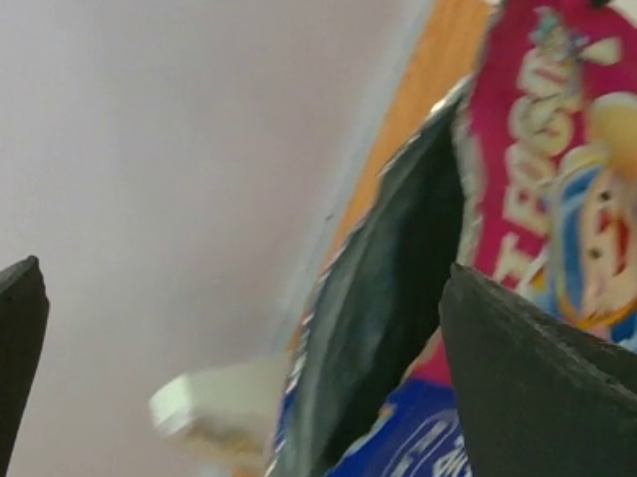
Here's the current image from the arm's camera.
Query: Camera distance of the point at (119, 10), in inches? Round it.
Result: The point at (119, 10) sits about 19 inches away.
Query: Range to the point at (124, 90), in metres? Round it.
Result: I'd estimate 0.51 metres.
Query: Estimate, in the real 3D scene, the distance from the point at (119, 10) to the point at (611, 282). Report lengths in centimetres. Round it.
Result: Around 37 centimetres, point to point.
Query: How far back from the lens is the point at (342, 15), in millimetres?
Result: Around 650 millimetres.
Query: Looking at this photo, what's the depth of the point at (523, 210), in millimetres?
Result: 295 millimetres or so.
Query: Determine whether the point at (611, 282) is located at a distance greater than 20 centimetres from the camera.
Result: Yes
